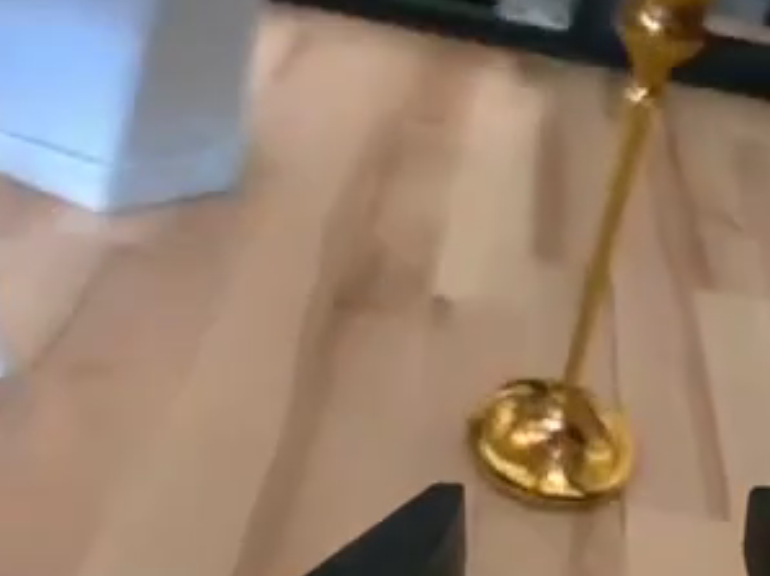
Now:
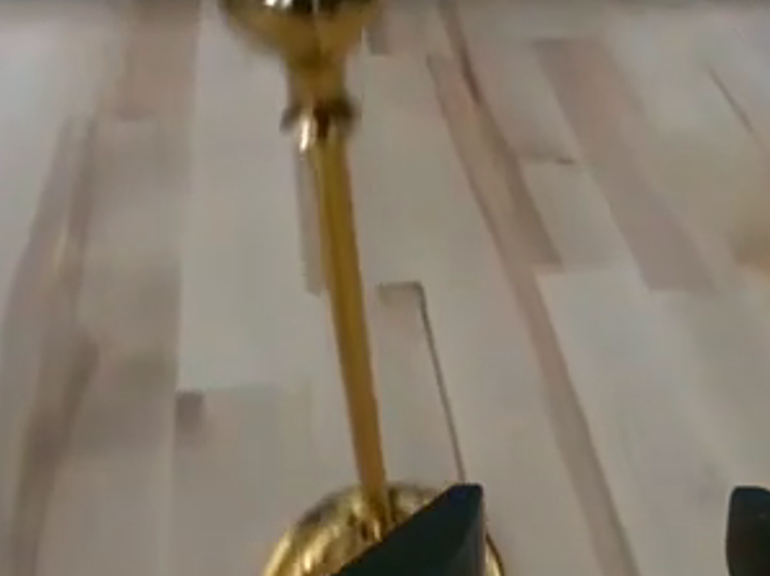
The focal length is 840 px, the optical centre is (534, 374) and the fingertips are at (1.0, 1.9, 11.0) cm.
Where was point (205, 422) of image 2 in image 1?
[452, 317]
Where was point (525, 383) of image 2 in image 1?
[672, 355]
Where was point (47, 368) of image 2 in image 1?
[353, 256]
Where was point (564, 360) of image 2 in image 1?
[703, 348]
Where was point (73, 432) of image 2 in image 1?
[367, 297]
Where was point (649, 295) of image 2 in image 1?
out of view
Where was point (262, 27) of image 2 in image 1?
[632, 39]
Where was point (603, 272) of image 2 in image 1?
[745, 301]
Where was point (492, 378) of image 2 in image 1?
[649, 345]
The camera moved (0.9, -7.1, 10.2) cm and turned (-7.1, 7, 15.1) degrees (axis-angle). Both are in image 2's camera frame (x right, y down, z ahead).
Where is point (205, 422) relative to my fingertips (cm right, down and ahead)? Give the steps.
Same point in image 1: (452, 317)
Lens distortion: small
Corrected for the turn = (452, 317) rotated by (7.1, -7, -15.1) degrees = (319, 248)
Shift in y = 248 - 422 = -174 px
Pixels from centre = 248 - 374 = -126 px
Depth = (focal length * move down - pixels from centre * move ahead) / shift = (840 * (-7.1) - (-126) * 10.2) / (-174) = (-5964 - (-1285.2)) / (-174) = -4678.8 / (-174) = 26.9 cm
Right of the camera = (x - centre x) * depth / focal length = (205 - 534) * 26.9 / 840 = -10.5 cm
Down from the camera = (y - centre y) * depth / focal length = (422 - 374) * 26.9 / 840 = 1.5 cm
Offset = (right, down, depth) - fingertips = (-10.5, 1.5, 26.9) - (1.0, 1.9, 11.0) = (-11.5, -0.4, 15.9) cm
Would the fingertips close on that exact spot? no
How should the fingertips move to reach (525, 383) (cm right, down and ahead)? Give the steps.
Same point in image 1: (672, 355)
Lens distortion: small
Corrected for the turn = (672, 355) rotated by (7.1, -7, -15.1) degrees = (547, 230)
Shift in y = 230 - 383 = -153 px
Pixels from centre = 230 - 374 = -144 px
Depth = (focal length * move down - pixels from centre * move ahead) / shift = (840 * (-7.1) - (-144) * 10.2) / (-153) = (-5964 - (-1468.8)) / (-153) = -4495.2 / (-153) = 29.4 cm
Right of the camera = (x - centre x) * depth / focal length = (525 - 534) * 29.4 / 840 = -0.3 cm
Down from the camera = (y - centre y) * depth / focal length = (383 - 374) * 29.4 / 840 = 0.3 cm
Offset = (right, down, depth) - fingertips = (-0.3, 0.3, 29.4) - (1.0, 1.9, 11.0) = (-1.3, -1.6, 18.4) cm
Would the fingertips close on that exact spot? no
